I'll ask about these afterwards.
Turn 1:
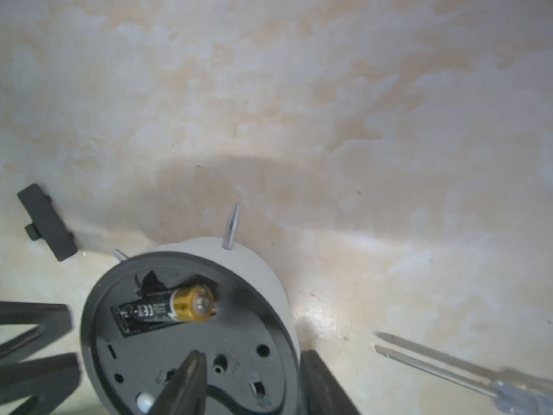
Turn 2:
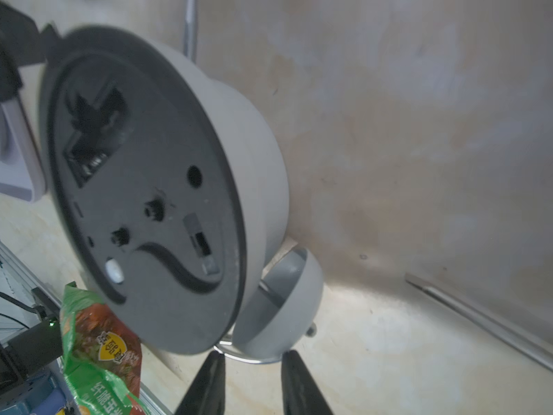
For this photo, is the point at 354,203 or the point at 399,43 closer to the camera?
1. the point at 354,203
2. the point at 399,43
2. the point at 399,43
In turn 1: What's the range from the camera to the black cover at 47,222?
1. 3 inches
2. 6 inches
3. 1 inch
2. 6 inches
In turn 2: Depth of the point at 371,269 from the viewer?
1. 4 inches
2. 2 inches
1. 4 inches
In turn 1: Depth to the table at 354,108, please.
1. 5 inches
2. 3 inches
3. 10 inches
1. 5 inches
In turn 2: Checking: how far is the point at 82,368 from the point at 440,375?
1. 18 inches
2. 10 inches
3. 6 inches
2. 10 inches
